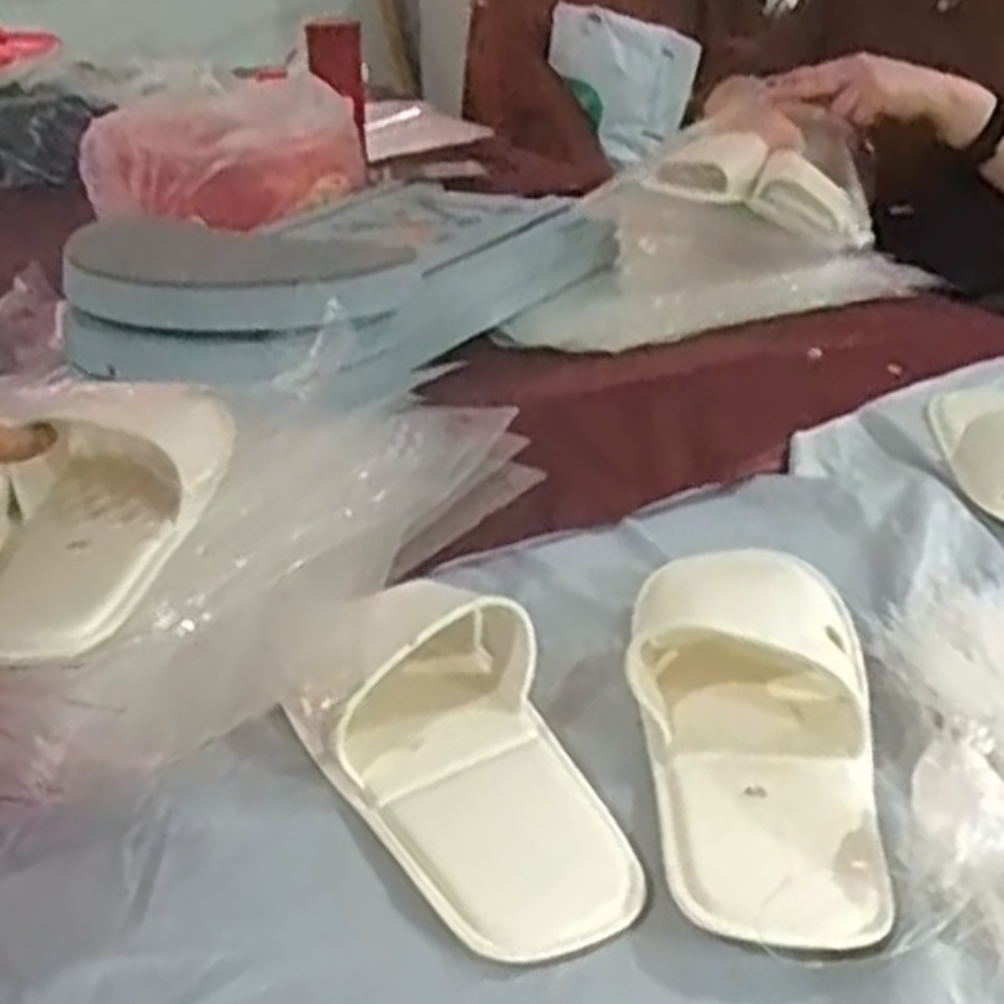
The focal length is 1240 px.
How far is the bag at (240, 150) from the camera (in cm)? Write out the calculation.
Edges: (80, 177), (358, 137)
True size across the line of sight ~ 30.0 cm
Size in pixels = sqrt((358 - 80)**2 + (177 - 137)**2) = 281 px
Depth = focal length * true size / size in pixels = 1240 * 30.0 / 281 = 132.4 cm
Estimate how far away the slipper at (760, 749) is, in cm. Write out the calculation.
Edges: (729, 550), (785, 948)
True size across the line of sight ~ 18.7 cm
Size in pixels = sqrt((785 - 729)**2 + (948 - 550)**2) = 402 px
Depth = focal length * true size / size in pixels = 1240 * 18.7 / 402 = 57.7 cm
